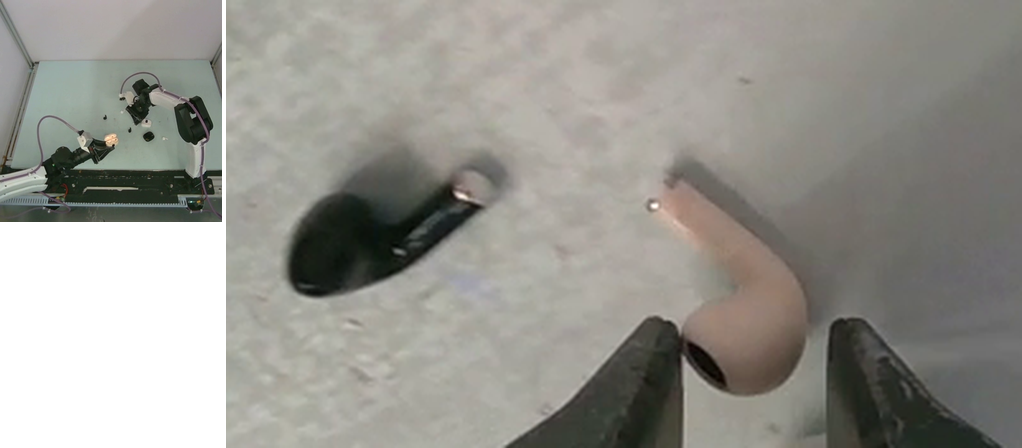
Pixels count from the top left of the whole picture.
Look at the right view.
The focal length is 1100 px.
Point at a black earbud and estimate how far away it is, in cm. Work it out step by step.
Location: (359, 238)
Opposite edges: (287, 254), (478, 212)
Size in pixels = sqrt((478 - 287)^2 + (254 - 212)^2) = 196 px
Physical size ≈ 2.7 cm
Distance from the camera = focal length * physical size / size in pixels = 1100 * 2.7 / 196 = 15.2 cm
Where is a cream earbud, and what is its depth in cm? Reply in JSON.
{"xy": [746, 326], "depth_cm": 14.8}
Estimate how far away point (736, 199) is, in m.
0.147
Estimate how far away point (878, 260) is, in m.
0.147
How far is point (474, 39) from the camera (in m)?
0.143
